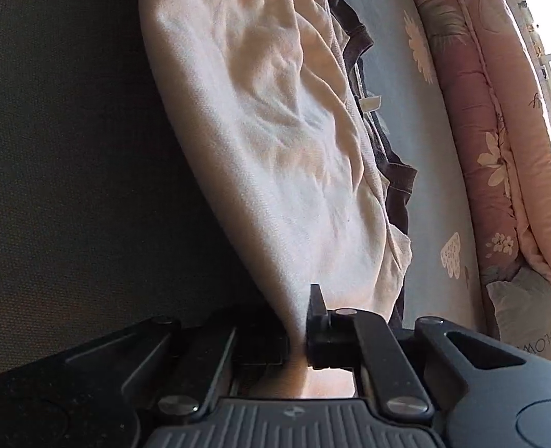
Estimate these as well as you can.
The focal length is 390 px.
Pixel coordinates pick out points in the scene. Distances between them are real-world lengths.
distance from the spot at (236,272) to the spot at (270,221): 8.5 cm
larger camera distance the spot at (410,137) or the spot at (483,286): The spot at (483,286)
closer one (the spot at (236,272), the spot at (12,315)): The spot at (12,315)
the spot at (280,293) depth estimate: 10.3 cm
